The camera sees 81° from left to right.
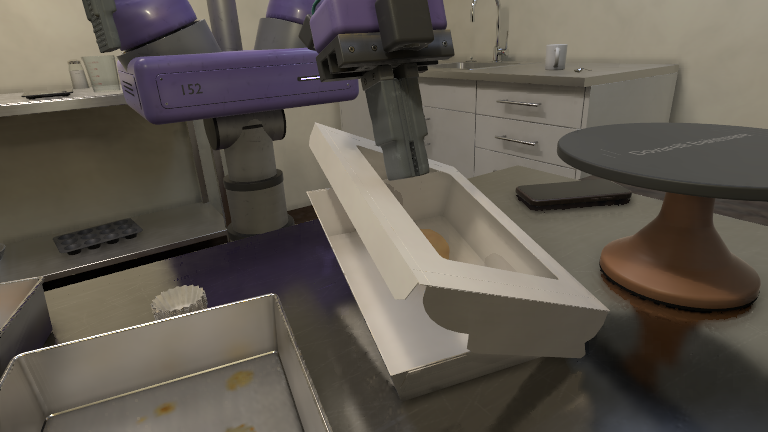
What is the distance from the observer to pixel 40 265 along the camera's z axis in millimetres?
1980

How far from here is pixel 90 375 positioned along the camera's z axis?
323 millimetres

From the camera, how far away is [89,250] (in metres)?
2.107

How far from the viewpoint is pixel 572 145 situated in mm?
442

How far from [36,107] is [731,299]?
212.6 centimetres

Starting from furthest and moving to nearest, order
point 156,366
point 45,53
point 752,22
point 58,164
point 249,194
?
point 58,164
point 45,53
point 752,22
point 249,194
point 156,366

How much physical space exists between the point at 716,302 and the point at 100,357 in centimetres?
50.3

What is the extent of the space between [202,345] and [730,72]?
79.82 inches

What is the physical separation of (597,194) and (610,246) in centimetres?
19.9

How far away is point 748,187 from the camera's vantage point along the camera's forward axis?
31.0cm

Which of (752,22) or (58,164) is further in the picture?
(58,164)

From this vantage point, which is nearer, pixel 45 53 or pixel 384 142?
pixel 384 142

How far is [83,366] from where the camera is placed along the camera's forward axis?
1.048 ft

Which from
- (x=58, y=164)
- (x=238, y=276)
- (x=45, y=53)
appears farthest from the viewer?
(x=58, y=164)

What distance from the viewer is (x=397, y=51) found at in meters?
0.324

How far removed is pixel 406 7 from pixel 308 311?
0.278 metres

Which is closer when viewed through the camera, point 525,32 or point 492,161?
point 492,161

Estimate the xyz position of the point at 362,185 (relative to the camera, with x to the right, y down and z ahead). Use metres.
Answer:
(-0.016, -0.022, 0.330)

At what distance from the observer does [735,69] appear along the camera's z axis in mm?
1643

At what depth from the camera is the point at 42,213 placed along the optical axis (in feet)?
7.534

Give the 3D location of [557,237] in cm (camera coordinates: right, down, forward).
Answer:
(21.5, 2.7, 55.9)

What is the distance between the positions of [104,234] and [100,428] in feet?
7.302

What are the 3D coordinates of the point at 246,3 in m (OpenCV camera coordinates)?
(-0.779, -1.203, 2.551)
